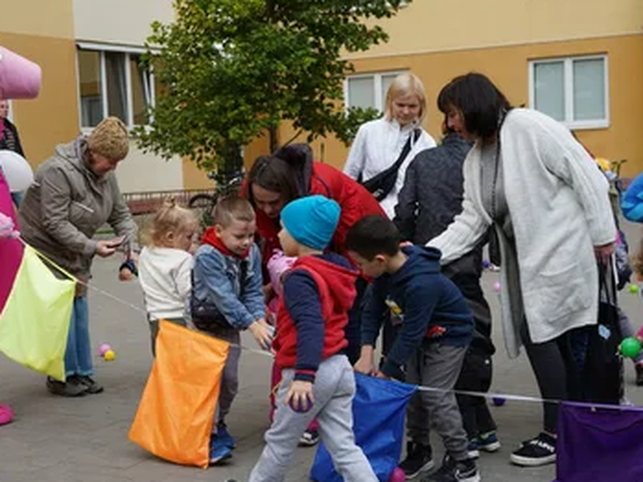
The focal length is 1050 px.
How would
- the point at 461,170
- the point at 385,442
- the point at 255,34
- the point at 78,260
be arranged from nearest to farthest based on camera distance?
the point at 385,442, the point at 461,170, the point at 78,260, the point at 255,34

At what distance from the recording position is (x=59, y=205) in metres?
6.51

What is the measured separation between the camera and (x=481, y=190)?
17.8 ft

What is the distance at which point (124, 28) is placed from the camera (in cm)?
2269

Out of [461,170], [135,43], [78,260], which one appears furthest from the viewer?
[135,43]

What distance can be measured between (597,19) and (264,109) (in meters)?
12.4

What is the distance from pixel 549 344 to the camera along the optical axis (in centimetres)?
529

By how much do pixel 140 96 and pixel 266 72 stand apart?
9.01 metres

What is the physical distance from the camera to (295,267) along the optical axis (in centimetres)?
441

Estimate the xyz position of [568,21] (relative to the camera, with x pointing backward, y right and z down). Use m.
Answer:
(-25.20, 5.75, -5.14)

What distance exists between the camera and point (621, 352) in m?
4.87

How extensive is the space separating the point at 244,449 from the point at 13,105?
15.3 meters

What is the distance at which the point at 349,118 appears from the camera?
1615 centimetres

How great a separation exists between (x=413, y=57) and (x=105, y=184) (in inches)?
816

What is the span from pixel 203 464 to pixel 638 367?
3.23 m

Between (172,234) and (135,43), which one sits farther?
(135,43)

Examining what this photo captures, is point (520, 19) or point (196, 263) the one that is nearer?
point (196, 263)

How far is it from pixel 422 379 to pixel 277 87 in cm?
1086

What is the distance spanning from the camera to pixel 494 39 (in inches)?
1019

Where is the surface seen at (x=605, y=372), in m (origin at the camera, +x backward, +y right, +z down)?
(-5.41, 1.43, 0.66)

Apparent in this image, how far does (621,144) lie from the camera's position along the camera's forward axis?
81.7ft

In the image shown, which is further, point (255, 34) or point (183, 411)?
point (255, 34)

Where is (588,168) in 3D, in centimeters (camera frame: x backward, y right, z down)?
(-520, 129, -35)
